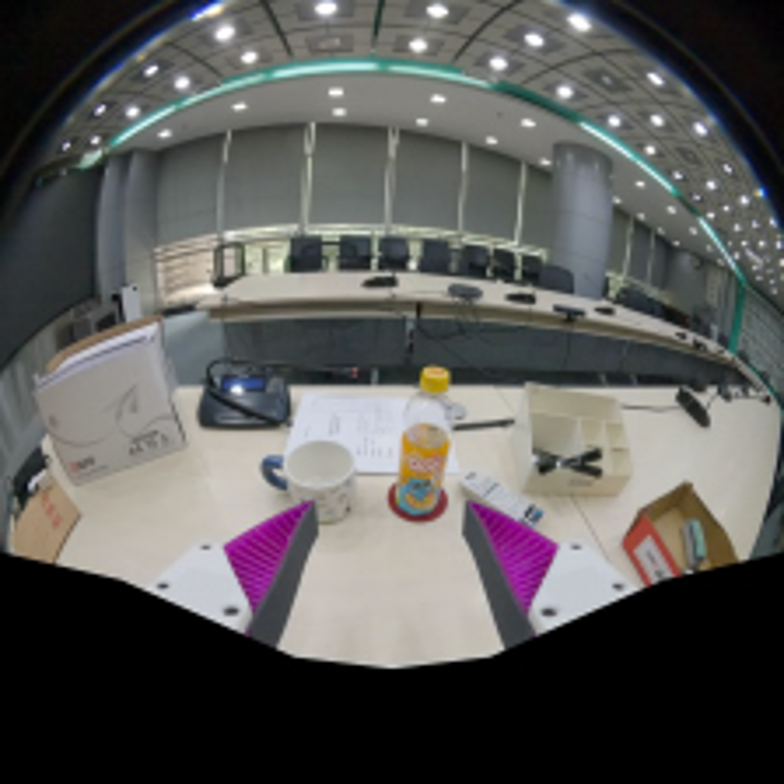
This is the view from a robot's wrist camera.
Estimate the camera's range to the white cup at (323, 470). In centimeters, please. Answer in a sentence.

The estimated depth of the white cup at (323, 470) from the camera is 43.5 cm.

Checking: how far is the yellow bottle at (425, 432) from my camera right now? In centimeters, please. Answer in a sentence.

In this image, the depth of the yellow bottle at (425, 432) is roughly 33.2 cm.

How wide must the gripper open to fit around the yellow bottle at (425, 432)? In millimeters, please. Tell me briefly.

The yellow bottle at (425, 432) is approximately 53 mm in width.

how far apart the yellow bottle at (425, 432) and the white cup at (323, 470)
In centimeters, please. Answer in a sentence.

A straight line from the yellow bottle at (425, 432) to the white cup at (323, 470) would be 18.6 cm long.

